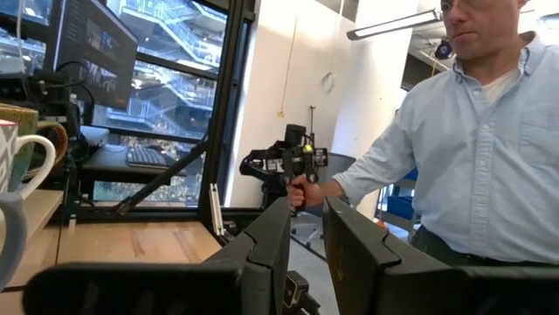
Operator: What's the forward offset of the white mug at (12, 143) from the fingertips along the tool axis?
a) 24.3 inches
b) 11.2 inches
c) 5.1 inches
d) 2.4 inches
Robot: c)
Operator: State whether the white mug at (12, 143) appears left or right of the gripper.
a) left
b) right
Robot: a)
